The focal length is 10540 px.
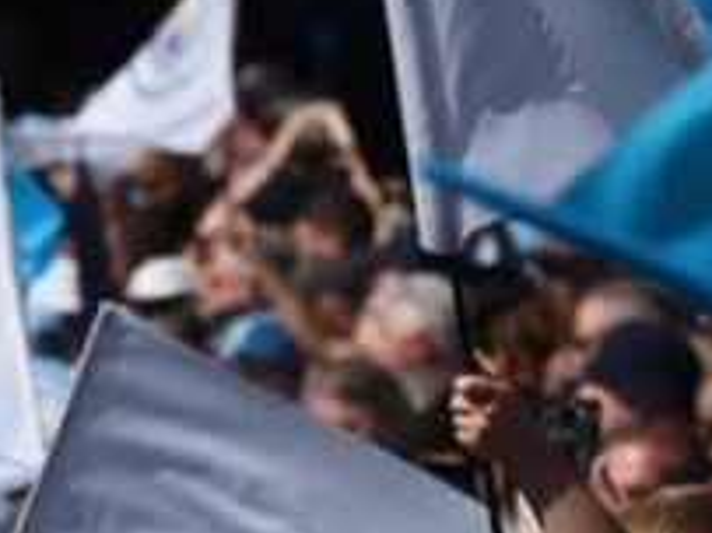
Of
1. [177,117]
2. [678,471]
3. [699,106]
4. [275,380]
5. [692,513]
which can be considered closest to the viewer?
[699,106]

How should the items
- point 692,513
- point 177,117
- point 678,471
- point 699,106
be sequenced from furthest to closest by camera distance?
1. point 177,117
2. point 678,471
3. point 692,513
4. point 699,106

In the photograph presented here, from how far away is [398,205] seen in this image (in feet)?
78.0

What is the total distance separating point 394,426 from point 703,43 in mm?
4720

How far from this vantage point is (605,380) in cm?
1618

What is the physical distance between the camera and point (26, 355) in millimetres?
15858

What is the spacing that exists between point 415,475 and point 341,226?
10.8 m

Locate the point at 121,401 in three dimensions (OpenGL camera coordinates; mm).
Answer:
(-281, -162, -12608)

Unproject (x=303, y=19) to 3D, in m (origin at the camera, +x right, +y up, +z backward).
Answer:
(-0.17, 0.81, -34.59)

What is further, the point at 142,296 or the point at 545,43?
the point at 142,296

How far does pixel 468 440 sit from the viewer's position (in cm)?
992

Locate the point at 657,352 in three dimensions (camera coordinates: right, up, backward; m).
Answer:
(0.46, -0.13, -16.25)

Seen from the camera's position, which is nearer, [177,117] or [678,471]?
[678,471]

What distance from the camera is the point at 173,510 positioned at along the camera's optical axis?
12.5 metres

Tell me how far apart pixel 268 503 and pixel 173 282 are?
10.1 m

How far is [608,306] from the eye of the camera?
17562 millimetres

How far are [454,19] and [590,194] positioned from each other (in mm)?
4851

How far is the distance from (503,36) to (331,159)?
43.3 ft

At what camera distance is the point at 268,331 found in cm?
2077

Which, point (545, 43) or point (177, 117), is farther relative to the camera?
point (177, 117)

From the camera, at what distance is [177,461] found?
41.1 ft

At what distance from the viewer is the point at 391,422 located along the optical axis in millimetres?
17053

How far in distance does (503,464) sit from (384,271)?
11733 mm
